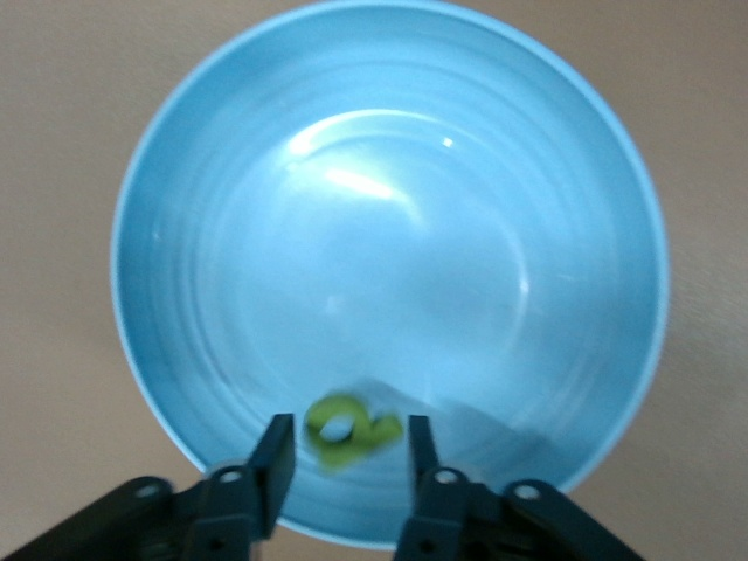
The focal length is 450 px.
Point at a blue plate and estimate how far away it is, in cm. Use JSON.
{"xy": [386, 209], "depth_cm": 17.3}
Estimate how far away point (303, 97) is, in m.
0.164
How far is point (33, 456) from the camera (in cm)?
22.2
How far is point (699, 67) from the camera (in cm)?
15.5
